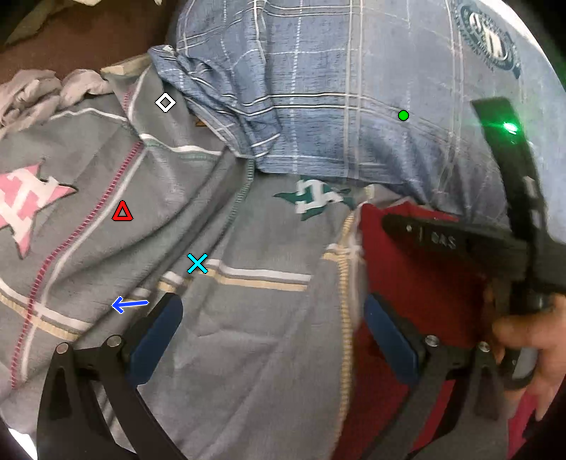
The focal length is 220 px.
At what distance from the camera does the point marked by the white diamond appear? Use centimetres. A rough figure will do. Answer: 20 cm
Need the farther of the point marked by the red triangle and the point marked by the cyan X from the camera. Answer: the point marked by the cyan X
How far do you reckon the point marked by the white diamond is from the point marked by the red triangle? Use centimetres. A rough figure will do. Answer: 14 cm
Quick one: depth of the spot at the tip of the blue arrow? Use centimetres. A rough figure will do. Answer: 11 cm
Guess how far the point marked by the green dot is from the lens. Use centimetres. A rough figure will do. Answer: 20 cm
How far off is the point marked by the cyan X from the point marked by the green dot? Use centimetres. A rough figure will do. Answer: 28 cm
